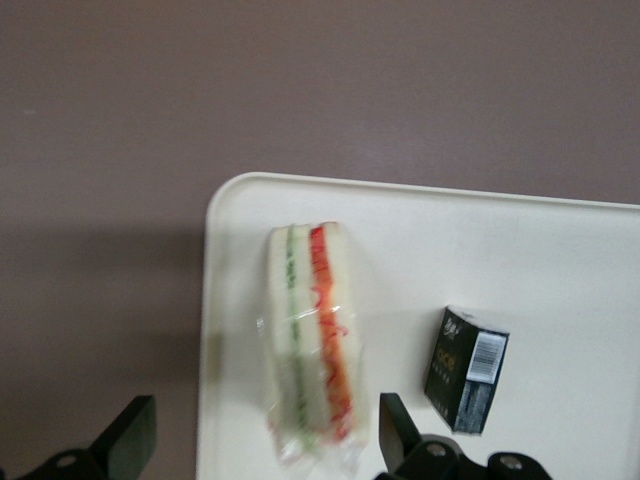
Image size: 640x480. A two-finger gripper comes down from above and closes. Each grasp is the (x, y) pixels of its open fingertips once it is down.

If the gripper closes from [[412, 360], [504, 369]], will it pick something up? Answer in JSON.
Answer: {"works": true}

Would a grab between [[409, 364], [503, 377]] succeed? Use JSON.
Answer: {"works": true}

